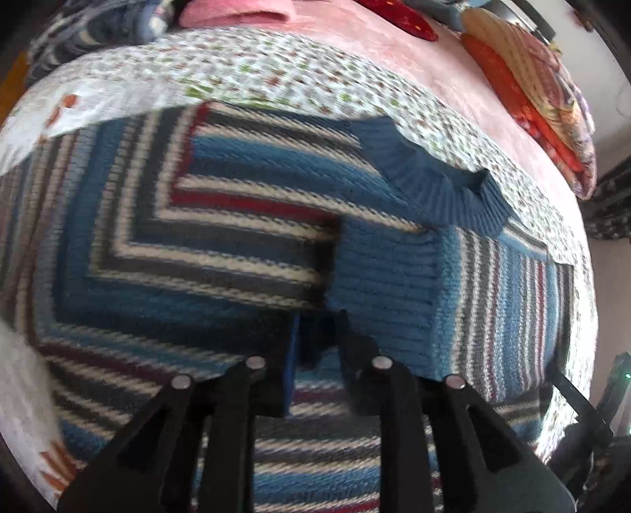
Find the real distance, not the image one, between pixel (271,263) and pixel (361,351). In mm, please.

67 mm.

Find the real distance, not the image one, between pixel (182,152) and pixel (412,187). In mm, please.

163 mm.

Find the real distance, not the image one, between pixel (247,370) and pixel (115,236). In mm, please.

110 mm.

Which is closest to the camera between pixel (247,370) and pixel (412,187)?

Pixel (247,370).

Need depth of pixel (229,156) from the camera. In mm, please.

136 mm.

